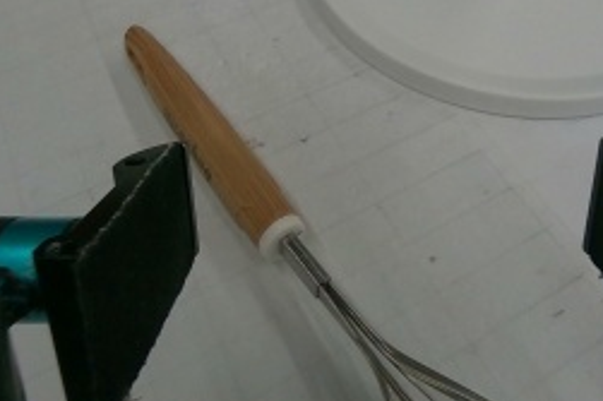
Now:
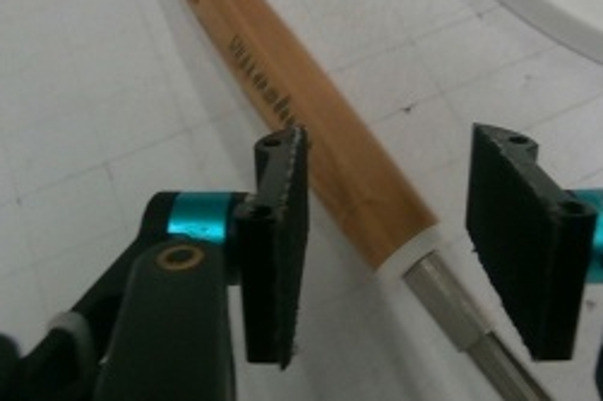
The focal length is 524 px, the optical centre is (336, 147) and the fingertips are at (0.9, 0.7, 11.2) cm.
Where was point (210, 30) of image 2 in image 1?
[154, 97]
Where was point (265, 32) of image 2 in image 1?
[179, 98]
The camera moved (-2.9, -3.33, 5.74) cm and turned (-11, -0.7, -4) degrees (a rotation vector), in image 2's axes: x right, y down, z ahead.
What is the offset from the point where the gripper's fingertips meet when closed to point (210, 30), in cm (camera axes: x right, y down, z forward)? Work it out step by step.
In image 1: (154, 97)
Lens distortion: small
Corrected for the turn = (154, 97) rotated by (11, 0.7, 4) degrees = (162, -20)
Parallax in y = -20 − 30 = -50 px
Pixels from centre = -20 − 147 = -167 px
Depth = (focal length × move down − pixels from centre × move ahead) / parallax = (524 × (-3.33) − (-167) × 5.74) / (-50) = (-1744.92 − (-958.58)) / (-50) = -786.34 / (-50) = 15.7 cm
Right of the camera = (x − centre x) × depth / focal length = (210 − 336) × 15.7 / 524 = -3.8 cm
Down from the camera = (y − centre y) × depth / focal length = (30 − 147) × 15.7 / 524 = -3.5 cm
Offset = (right, down, depth) − fingertips = (-3.8, -3.5, 15.7) − (0.9, 0.7, 11.2) = (-4.7, -4.2, 4.5) cm
Would closing now pinch that exact spot? no
